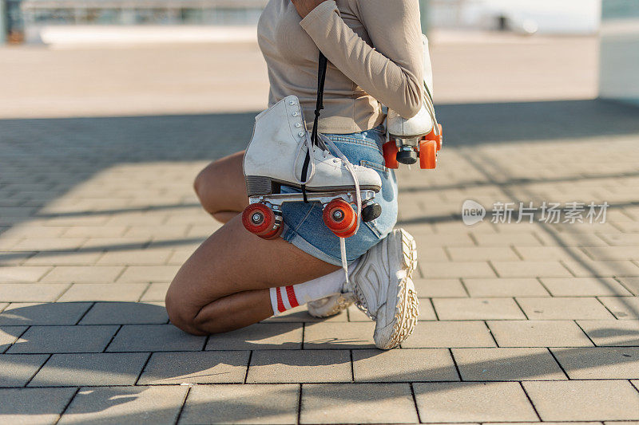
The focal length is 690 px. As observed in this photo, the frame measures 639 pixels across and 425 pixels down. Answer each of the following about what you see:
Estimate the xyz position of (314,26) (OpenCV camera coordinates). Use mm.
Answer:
(-16, -567, 2113)

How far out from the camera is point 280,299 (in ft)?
8.20

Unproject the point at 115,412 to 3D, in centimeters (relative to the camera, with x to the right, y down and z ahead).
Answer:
(-60, 59, 204)

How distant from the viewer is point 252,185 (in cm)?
229

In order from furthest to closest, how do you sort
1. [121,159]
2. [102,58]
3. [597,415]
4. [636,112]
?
[102,58]
[636,112]
[121,159]
[597,415]

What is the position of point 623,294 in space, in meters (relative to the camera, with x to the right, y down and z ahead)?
(1.30, 0.35, 2.97)

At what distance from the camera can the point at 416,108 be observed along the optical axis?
7.42ft

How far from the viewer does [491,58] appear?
1972cm

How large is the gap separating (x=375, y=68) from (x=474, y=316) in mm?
1154

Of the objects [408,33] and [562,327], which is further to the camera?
[562,327]

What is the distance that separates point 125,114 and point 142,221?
17.7 feet

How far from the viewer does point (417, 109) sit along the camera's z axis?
7.45 ft

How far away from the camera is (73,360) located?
7.84 ft

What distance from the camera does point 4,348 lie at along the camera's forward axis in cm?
249

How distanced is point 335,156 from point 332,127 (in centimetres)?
12

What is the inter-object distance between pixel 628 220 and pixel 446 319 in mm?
1954

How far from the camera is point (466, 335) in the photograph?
2584 millimetres

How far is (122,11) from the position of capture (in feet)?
125

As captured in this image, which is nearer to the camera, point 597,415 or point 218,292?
point 597,415

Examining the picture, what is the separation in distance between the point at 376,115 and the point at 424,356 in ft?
2.81

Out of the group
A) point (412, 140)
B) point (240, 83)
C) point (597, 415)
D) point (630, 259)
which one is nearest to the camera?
point (597, 415)

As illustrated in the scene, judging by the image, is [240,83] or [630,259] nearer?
[630,259]

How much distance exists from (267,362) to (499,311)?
101 cm
